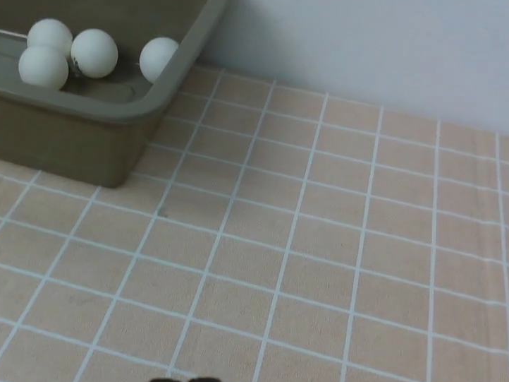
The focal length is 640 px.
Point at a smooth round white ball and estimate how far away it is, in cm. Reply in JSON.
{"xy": [94, 49], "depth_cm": 53.9}
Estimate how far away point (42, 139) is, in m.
0.441
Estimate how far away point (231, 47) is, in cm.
57.8
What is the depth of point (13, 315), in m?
0.389
